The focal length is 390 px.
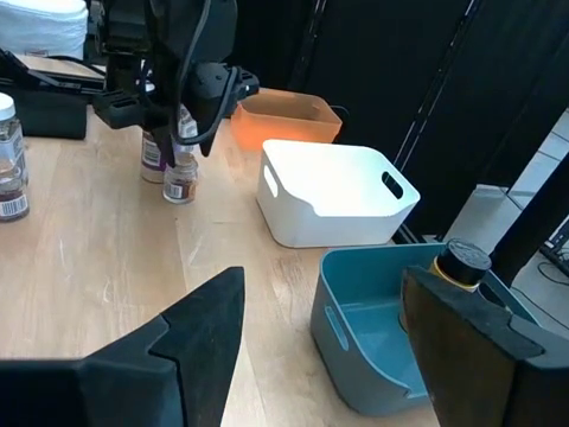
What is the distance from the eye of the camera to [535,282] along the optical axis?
2.04 m

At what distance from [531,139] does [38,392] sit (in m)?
3.06

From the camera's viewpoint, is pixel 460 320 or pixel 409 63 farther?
pixel 409 63

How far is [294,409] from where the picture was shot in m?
0.32

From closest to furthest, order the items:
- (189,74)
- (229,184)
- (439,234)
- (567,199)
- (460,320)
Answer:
(460,320)
(189,74)
(229,184)
(567,199)
(439,234)

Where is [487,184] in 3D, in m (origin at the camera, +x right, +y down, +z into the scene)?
(1.477, -0.211, 2.768)

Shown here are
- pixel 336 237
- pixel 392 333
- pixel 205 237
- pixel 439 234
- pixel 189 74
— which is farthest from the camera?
pixel 439 234

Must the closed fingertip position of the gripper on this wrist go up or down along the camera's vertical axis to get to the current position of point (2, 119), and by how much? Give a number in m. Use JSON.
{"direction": "up", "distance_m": 0.112}

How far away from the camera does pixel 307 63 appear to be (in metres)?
1.36

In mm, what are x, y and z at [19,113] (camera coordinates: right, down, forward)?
(-378, -143, 548)

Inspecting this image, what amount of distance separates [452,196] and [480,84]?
59.4cm

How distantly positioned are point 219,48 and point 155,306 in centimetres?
24.7

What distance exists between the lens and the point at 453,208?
200.5cm

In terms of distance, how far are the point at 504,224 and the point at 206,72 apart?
262.0 cm

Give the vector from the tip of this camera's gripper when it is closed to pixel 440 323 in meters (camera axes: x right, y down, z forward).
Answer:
(0.022, 0.004, -0.028)

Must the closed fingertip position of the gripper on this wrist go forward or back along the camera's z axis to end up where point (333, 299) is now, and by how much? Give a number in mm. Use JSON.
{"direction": "forward", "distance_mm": 221}

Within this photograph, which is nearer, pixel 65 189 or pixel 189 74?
pixel 189 74

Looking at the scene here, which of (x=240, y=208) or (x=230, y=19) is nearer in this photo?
(x=230, y=19)

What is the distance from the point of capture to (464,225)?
235.8 centimetres

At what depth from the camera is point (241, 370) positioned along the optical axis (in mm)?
338

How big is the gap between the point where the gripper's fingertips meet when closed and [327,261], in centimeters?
26.4

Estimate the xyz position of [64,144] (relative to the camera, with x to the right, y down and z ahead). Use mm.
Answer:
(-308, -97, 539)

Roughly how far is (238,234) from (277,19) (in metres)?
1.07

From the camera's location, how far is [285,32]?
1321 mm

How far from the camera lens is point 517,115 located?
1709 mm

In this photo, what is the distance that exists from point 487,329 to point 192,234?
419mm

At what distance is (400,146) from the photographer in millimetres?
1670
